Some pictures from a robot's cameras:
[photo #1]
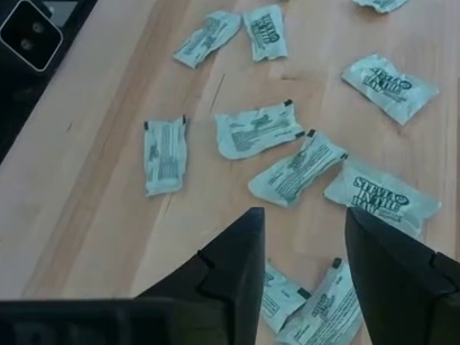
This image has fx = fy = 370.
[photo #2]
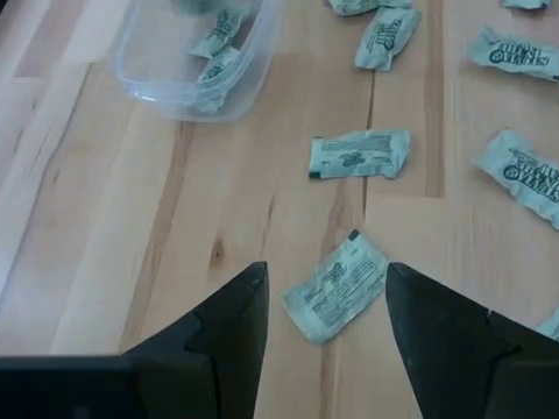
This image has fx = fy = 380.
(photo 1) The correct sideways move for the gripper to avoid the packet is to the left.
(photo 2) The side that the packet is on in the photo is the right.
